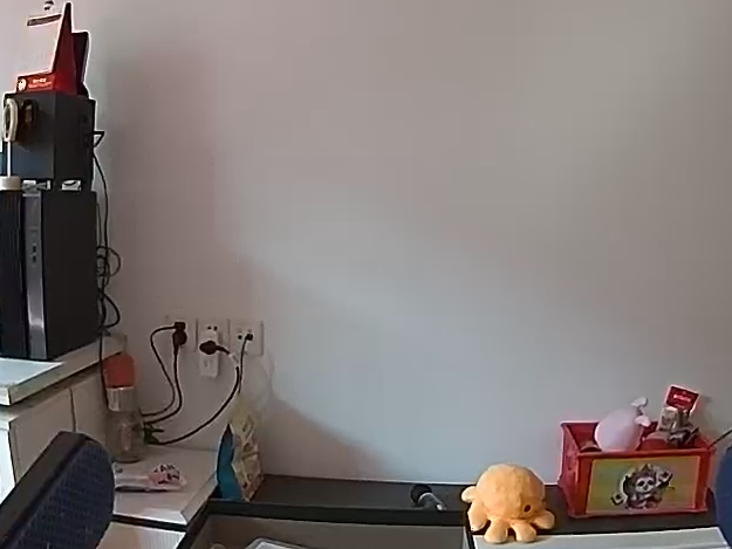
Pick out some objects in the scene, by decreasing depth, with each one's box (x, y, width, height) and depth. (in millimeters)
- red box: [559, 421, 154, 98], 1476 mm
- black speaker: [22, 187, 78, 174], 1460 mm
- black speaker: [2, 91, 93, 96], 1442 mm
- orange octopus plush toy: [461, 464, 95, 79], 1405 mm

